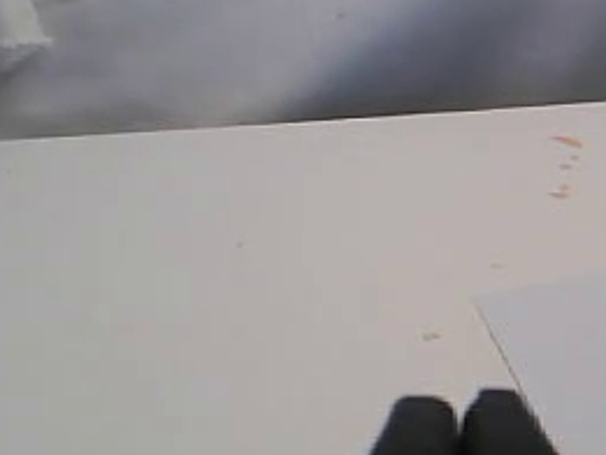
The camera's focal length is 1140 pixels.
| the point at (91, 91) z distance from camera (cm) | 88 |
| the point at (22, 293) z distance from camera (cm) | 57 |
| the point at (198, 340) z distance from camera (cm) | 51 |
